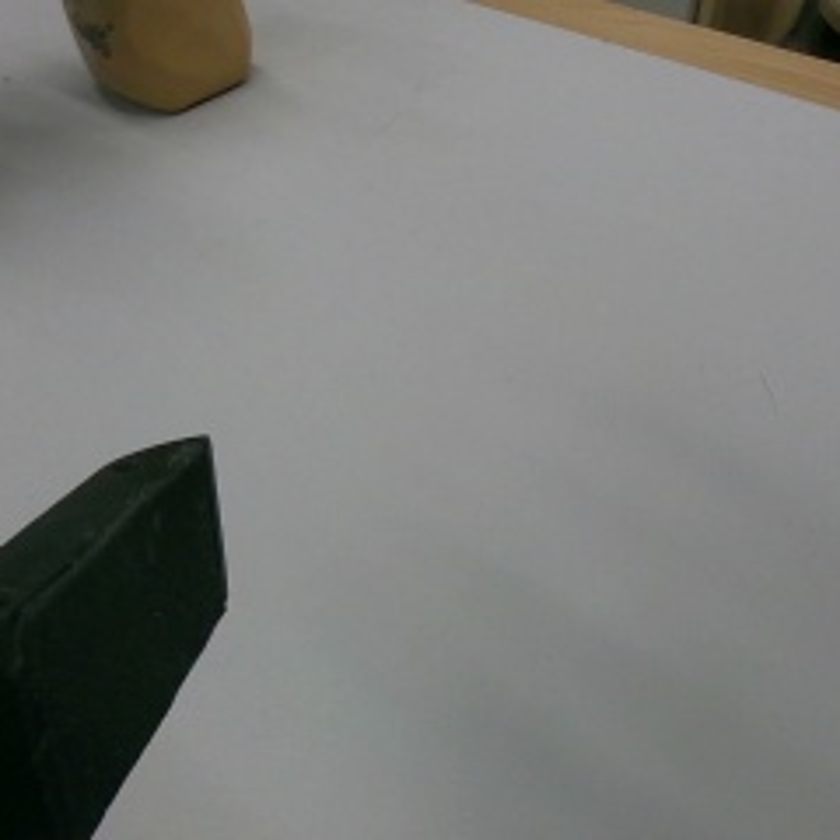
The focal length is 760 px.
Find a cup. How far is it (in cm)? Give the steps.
Position in the image: (162, 47)
Edge pixels: (85, 57), (250, 57)
Span in pixels = 250 - 85 = 165 px
Physical span: about 7.1 cm
Distance from the camera = focal length * physical span / span in pixels = 760 * 7.1 / 165 = 32.7 cm
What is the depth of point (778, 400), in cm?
23.3
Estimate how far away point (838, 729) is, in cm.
16.8
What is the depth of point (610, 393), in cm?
23.5
